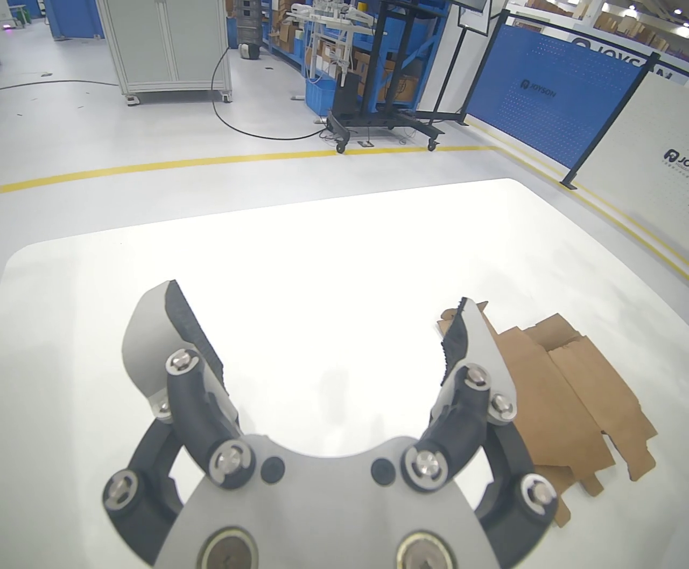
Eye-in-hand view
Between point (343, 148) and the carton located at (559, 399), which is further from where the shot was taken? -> point (343, 148)
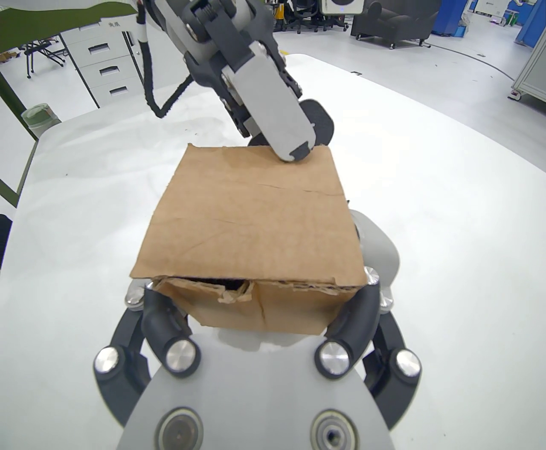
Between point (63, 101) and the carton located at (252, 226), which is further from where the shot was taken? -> point (63, 101)
